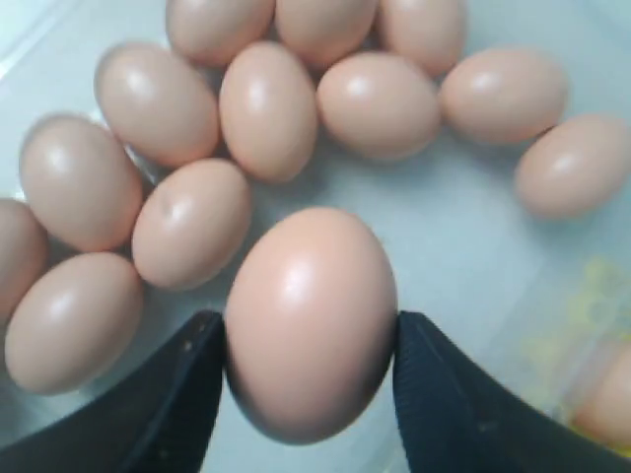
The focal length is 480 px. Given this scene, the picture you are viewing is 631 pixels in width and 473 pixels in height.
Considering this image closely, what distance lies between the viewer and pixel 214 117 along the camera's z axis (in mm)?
212

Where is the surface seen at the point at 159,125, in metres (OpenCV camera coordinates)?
(-0.063, -0.037, 0.199)

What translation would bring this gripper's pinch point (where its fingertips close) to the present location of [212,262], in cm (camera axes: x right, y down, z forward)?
(-4.1, -1.3, 7.8)

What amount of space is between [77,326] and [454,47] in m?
0.201

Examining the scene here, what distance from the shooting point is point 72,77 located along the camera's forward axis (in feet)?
0.794

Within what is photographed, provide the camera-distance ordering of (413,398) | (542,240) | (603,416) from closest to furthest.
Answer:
(413,398), (603,416), (542,240)

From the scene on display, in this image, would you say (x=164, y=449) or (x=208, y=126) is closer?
(x=164, y=449)

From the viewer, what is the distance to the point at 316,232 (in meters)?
0.108

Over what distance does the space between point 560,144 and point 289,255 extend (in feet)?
0.565

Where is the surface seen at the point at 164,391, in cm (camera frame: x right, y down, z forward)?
(-2.4, 2.9, 8.0)

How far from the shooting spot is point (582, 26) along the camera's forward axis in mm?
294

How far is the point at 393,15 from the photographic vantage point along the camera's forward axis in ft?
0.728

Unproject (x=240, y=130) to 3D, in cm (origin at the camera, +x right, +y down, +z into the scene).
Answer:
(-3.1, -3.6, 20.4)

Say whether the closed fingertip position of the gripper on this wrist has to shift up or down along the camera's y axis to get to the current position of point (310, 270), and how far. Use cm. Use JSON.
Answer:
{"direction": "up", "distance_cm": 2.0}

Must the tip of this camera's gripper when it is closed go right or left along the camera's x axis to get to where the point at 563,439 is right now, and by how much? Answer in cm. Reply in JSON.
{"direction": "right", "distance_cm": 3.5}

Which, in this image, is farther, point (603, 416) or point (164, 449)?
point (603, 416)

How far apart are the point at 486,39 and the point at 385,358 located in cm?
23.2

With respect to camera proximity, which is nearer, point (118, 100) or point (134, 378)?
point (134, 378)

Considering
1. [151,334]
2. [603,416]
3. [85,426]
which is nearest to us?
[85,426]

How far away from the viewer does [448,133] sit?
0.265 meters

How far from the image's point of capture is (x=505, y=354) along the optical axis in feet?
0.767

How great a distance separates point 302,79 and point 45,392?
161mm

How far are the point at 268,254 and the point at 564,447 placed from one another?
6.5 centimetres

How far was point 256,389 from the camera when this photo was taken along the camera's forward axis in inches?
4.00

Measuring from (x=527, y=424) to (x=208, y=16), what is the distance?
0.193 metres

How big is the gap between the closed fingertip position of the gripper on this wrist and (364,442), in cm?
14.3

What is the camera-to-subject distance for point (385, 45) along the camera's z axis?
227 millimetres
